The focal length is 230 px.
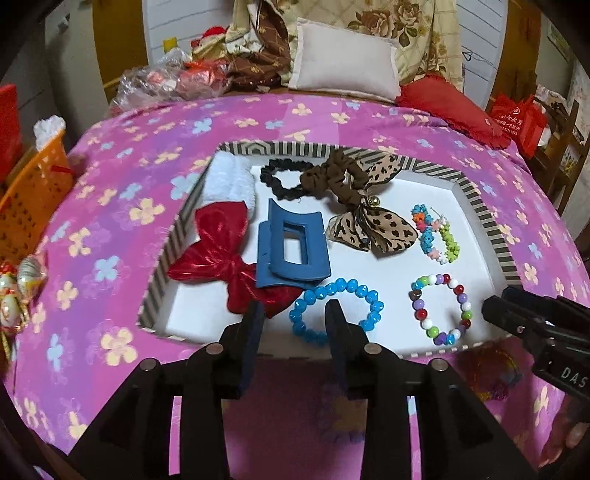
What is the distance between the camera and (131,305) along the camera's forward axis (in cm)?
16.0

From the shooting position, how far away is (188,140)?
1.085 ft

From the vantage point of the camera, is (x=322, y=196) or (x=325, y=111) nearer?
(x=322, y=196)

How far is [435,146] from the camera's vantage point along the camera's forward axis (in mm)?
363

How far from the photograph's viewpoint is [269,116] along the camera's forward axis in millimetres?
387

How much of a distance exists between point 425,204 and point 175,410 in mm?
326

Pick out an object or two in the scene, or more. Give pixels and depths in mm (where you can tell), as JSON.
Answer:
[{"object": "blue bead bracelet", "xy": [352, 285]}, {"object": "orange basket", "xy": [25, 187]}, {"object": "white band", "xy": [231, 180]}, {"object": "leopard scrunchie", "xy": [361, 206], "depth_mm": 208}, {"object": "tray", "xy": [387, 295], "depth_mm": 175}, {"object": "black scrunchie", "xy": [281, 177], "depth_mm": 258}]

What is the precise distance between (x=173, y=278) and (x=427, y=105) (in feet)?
2.527

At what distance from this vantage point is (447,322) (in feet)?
0.520

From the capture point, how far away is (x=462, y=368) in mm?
132

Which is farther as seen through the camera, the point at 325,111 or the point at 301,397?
the point at 325,111

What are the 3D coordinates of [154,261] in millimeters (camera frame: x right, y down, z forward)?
(-136, 13, 188)

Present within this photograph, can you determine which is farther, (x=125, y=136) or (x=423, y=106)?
(x=423, y=106)

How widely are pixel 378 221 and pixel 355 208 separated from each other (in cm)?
2.6

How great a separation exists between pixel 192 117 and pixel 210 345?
0.497m

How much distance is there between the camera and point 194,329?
15.2cm

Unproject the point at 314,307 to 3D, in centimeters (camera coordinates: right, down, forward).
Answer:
(1.5, 4.5, 16.8)

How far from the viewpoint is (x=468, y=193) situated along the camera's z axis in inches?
9.05
